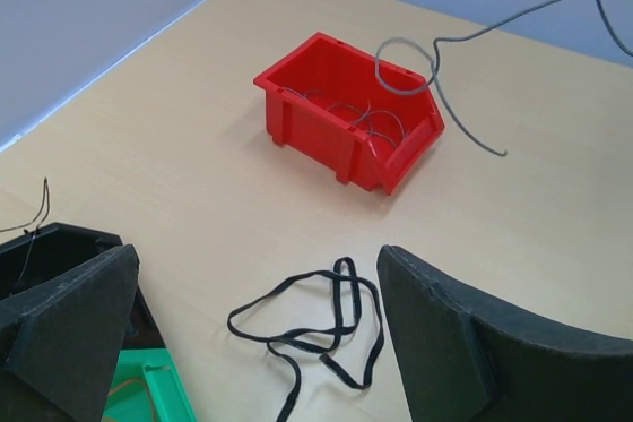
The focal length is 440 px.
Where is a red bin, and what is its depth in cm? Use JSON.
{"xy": [314, 79], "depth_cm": 55.0}
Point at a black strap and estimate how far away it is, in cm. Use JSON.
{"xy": [289, 337], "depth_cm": 37.7}
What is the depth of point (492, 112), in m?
0.553
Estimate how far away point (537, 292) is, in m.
0.403
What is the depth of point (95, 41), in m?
0.579
